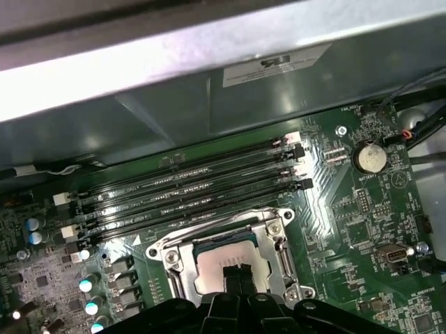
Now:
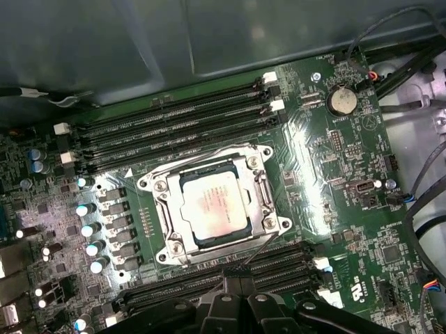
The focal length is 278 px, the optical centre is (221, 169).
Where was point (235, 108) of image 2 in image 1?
[253, 168]
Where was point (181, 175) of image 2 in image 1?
[195, 243]
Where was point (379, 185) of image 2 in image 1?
[411, 252]
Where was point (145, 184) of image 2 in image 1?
[155, 252]
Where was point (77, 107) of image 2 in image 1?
[79, 170]
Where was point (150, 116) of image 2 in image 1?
[160, 178]
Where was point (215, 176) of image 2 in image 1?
[232, 245]
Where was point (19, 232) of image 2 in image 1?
[16, 313]
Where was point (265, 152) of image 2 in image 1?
[285, 216]
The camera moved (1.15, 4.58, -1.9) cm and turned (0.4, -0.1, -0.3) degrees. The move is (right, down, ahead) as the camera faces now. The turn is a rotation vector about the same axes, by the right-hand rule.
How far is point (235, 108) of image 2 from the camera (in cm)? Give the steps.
Same point in image 1: (253, 168)
Lens distortion: small
Without the rotation = (253, 168) rotated by (-0.4, 0.1, 0.3) degrees = (253, 170)
Disparity in y = 170 - 108 = 62 px
Pixels from centre = 170 - 169 = 1 px
Depth = (focal length * move down - pixels from centre * move ahead) / disparity = (278 * 4.58 - 1 * (-1.9)) / 62 = (1273.24 - (-1.9)) / 62 = 1275.14 / 62 = 20.6 cm
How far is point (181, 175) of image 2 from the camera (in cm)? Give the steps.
Same point in image 1: (195, 243)
Lens distortion: small
Without the rotation = (195, 243) rotated by (-0.4, 0.1, 0.3) degrees = (195, 245)
Disparity in y = 245 - 175 = 70 px
Pixels from centre = 245 - 169 = 76 px
Depth = (focal length * move down - pixels from centre * move ahead) / disparity = (278 * 4.58 - 76 * (-1.9)) / 70 = (1273.24 - (-144.4)) / 70 = 1417.64 / 70 = 20.3 cm
